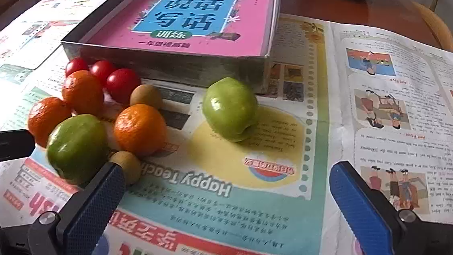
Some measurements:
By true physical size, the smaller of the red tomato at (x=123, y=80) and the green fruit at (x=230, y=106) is the red tomato.
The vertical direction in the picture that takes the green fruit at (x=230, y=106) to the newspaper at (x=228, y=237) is down.
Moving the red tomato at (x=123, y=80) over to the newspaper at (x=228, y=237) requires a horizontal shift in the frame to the right.
